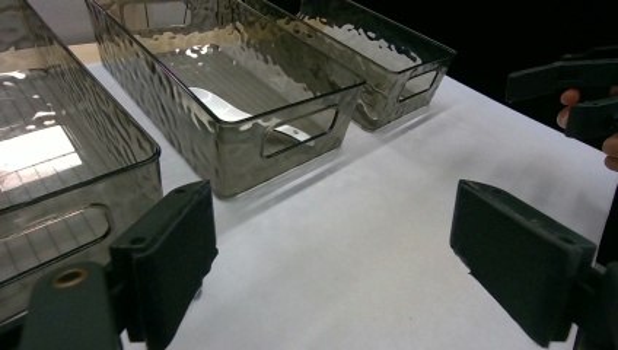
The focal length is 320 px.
Question: Could you estimate how far point (x=50, y=162) is from the camera? In mm, please. Roughly is fine. Number only.
Answer: 242

Question: Could you estimate how far point (x=319, y=127) is from the camera? In mm, please. Roughly is fine. Number only.
Answer: 342

Question: Could you estimate how far point (x=79, y=134) is from the camera? In mm, please. Roughly is fine. Number only.
Answer: 268

Question: Could you estimate how far point (x=175, y=260) is from the camera? In mm, please. Roughly is fine. Number only.
Answer: 74

Question: Could you estimate how far point (x=245, y=296) is from the camera? In mm, please. Roughly is fine. Number only.
Answer: 202

Question: Could you estimate how far point (x=321, y=314) is from the camera? In mm, please. Roughly is fine. Number only.
Answer: 204

Question: Tell me the distance from the camera to point (x=239, y=286). In mm, please. Roughly is fine. Number only.
Answer: 206

